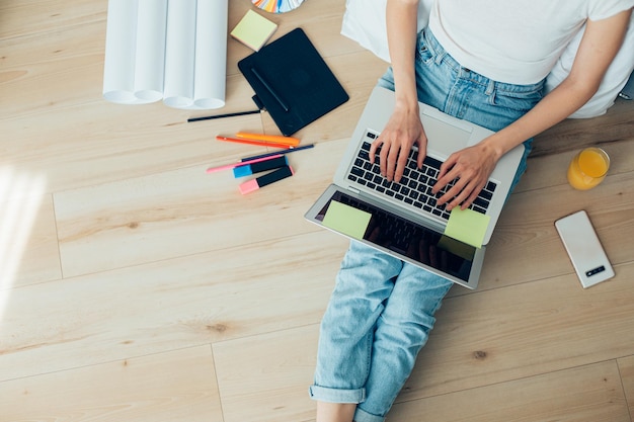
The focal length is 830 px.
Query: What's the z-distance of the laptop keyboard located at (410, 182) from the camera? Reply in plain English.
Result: From the lens, the laptop keyboard located at (410, 182) is about 61.0 inches away.
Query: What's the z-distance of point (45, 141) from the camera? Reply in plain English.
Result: From the lens, point (45, 141) is about 68.9 inches away.
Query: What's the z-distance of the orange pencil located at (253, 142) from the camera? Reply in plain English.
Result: From the lens, the orange pencil located at (253, 142) is about 67.6 inches away.
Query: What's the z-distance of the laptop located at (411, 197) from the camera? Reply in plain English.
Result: From the lens, the laptop located at (411, 197) is about 60.8 inches away.
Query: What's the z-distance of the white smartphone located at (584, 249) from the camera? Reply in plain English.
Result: From the lens, the white smartphone located at (584, 249) is about 67.1 inches away.
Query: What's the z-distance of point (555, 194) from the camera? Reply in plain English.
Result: From the lens, point (555, 194) is about 68.2 inches away.
